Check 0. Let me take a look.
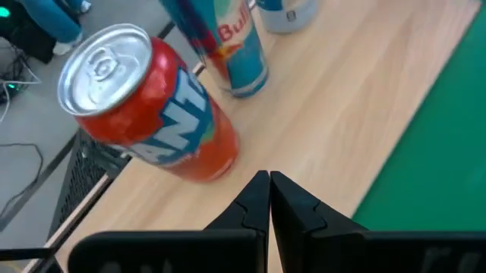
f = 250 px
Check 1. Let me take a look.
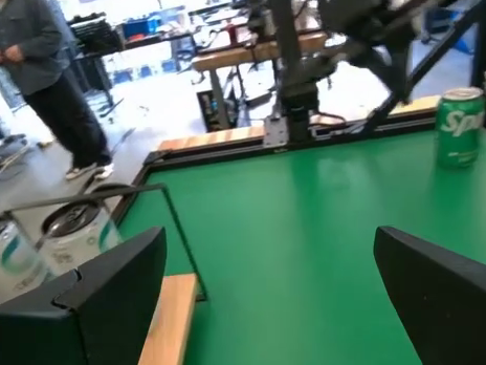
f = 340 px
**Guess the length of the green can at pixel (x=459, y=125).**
5.2 in

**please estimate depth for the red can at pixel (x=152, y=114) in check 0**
5.0 in

